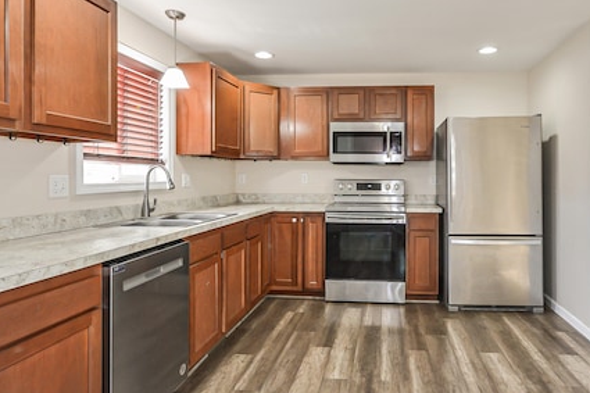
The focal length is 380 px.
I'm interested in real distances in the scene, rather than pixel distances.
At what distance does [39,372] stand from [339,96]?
327 centimetres

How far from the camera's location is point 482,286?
10.3 ft

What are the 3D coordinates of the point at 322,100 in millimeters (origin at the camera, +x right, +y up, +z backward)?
(316, 1013, -3936)

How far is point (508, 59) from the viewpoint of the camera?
3.32m

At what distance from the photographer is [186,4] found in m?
2.51

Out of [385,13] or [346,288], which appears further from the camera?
[346,288]

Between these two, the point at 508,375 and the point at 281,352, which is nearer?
the point at 508,375

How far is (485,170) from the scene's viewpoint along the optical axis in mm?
3089

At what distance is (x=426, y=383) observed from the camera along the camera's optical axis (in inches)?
82.8

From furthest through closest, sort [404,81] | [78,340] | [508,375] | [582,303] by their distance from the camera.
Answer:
[404,81]
[582,303]
[508,375]
[78,340]

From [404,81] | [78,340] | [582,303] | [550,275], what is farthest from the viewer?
[404,81]

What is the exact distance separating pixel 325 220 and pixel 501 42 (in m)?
2.18

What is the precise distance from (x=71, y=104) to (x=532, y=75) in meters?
4.00

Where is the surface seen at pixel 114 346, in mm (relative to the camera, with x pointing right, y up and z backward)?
(-696, -589, -1632)

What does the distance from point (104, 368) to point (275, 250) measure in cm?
221

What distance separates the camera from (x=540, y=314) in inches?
120

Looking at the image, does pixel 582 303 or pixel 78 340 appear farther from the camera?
pixel 582 303

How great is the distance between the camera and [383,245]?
11.4 feet

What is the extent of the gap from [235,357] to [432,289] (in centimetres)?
189

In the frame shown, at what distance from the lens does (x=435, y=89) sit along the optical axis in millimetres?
3940

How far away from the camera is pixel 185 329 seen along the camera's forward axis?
2139 mm

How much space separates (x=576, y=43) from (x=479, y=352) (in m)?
2.42

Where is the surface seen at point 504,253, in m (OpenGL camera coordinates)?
(1.83, -0.50, -3.10)
